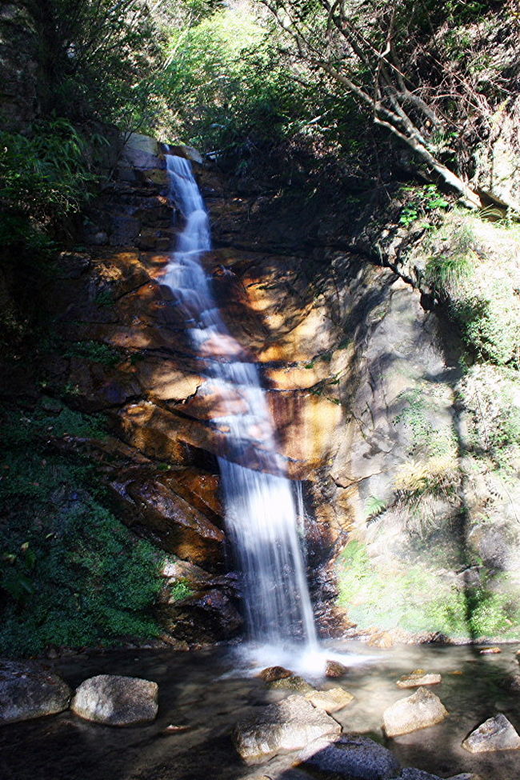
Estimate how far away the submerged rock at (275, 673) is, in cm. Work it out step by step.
Endpoints: (259, 677), (291, 671)
True span ~ 36.4 cm
Span in the image = sqrt((291 - 259)**2 + (677 - 671)**2) = 33 px
Focal length ~ 480 px
Depth = focal length * true span / span in the image = 480 * 36.4 / 33 = 529.5 cm
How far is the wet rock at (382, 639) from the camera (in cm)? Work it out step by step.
Endpoints: (368, 641), (394, 641)
True span ~ 32.2 cm
Span in the image = 394 - 368 = 26 px
Depth = focal length * true span / span in the image = 480 * 32.2 / 26 = 594.5 cm
